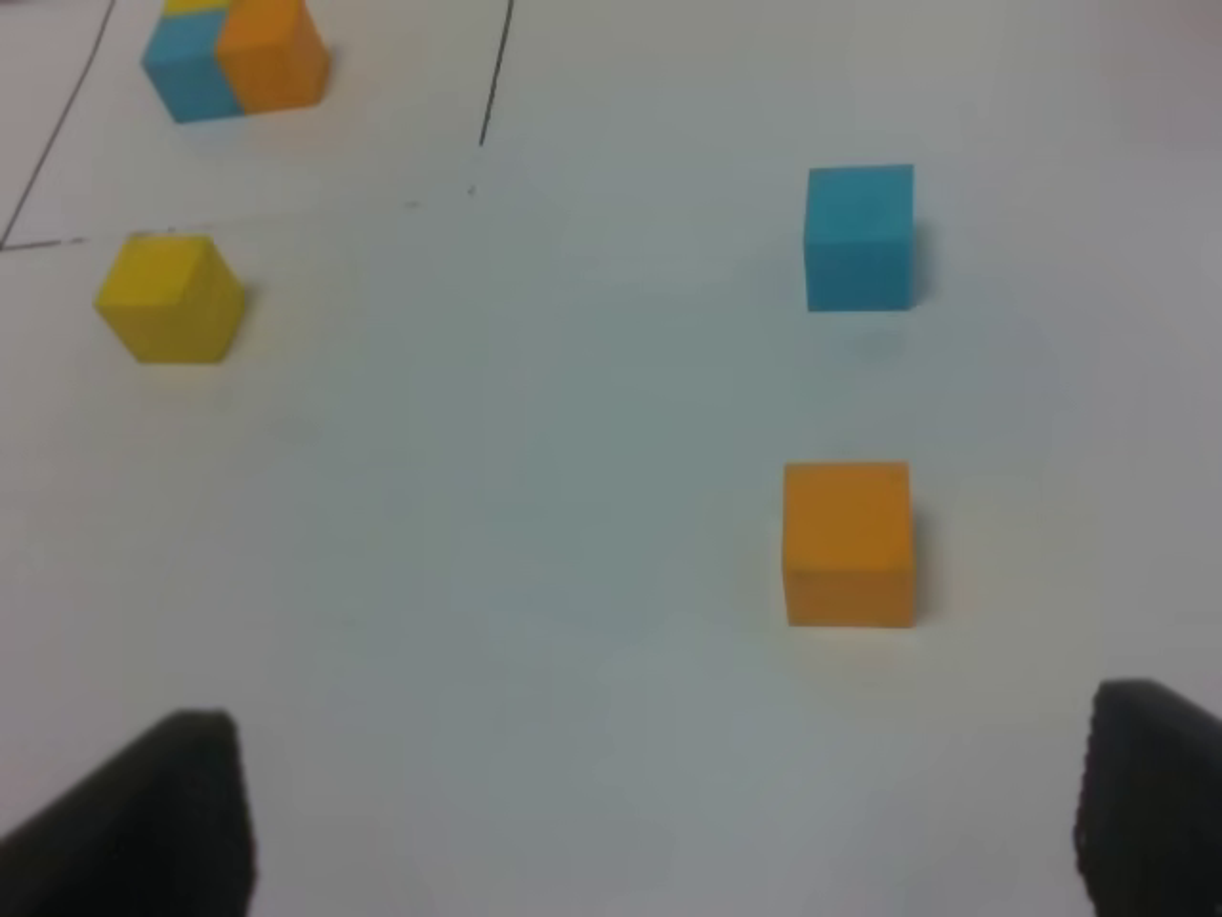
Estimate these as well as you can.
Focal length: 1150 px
If the loose light blue cube at (860, 235) were knocked directly away from the loose yellow cube at (170, 297), would it slide toward the right or left edge of the picture?
Right
Which sits closer to the frame's left border: the loose yellow cube at (170, 297) or the loose light blue cube at (860, 235)?
The loose yellow cube
